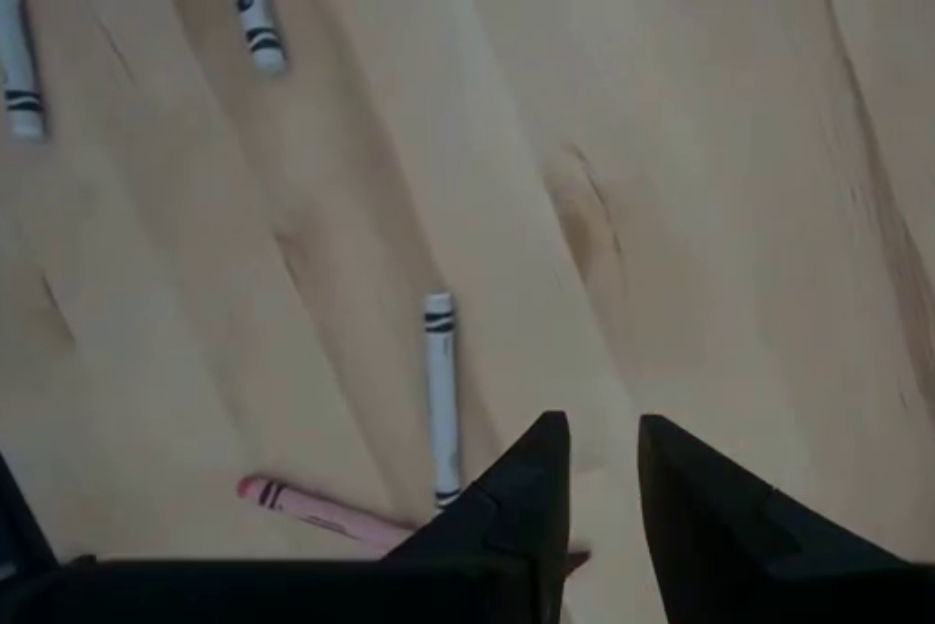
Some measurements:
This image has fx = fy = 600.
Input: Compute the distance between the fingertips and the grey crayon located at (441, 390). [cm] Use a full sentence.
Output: From the fingertips, the distance to the grey crayon located at (441, 390) comes to 9.7 cm.
